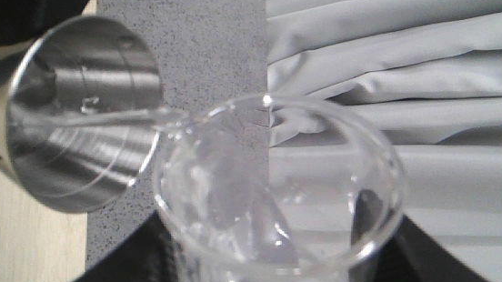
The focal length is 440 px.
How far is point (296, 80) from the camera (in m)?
0.587
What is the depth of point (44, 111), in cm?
11.1
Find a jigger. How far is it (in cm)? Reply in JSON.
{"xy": [88, 66], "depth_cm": 11.7}
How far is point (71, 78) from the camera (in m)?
0.116
